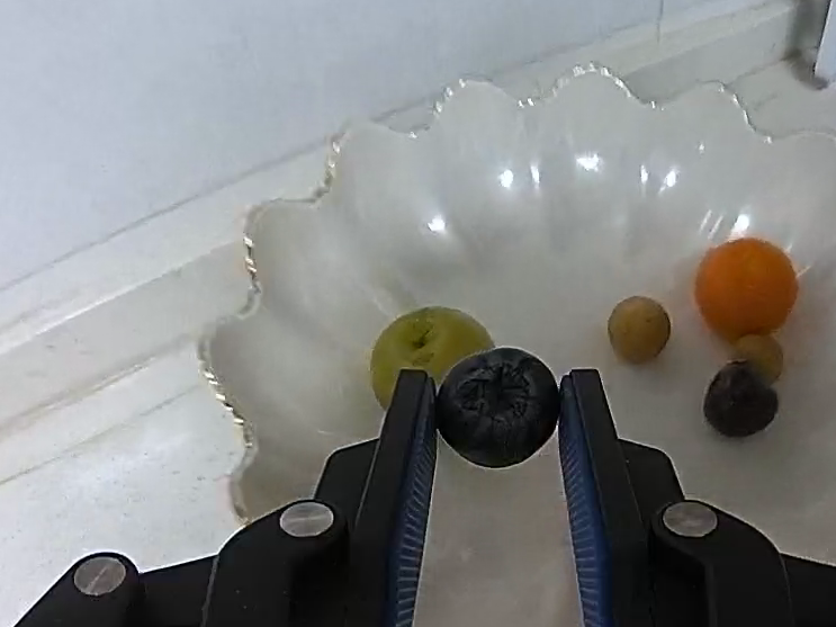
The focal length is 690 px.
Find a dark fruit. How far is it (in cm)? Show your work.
Location: (501, 395)
Edges: (454, 449), (541, 362)
Apparent span = sqrt((541 - 454)^2 + (449 - 362)^2) = 123 px
Real span: about 2.1 cm
Distance from the camera = focal length * real span / apparent span = 690 * 2.1 / 123 = 11.8 cm
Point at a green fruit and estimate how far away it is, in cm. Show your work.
Location: (432, 340)
Edges: (371, 383), (468, 315)
Apparent span = sqrt((468 - 371)^2 + (383 - 315)^2) = 118 px
Real span: about 4.3 cm
Distance from the camera = focal length * real span / apparent span = 690 * 4.3 / 118 = 25.1 cm
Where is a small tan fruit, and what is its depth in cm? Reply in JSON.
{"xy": [638, 320], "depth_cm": 27.4}
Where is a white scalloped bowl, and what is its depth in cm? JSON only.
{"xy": [532, 213], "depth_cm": 33.4}
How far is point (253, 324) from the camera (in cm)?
23.7
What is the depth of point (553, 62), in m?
0.37
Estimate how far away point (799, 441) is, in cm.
24.4
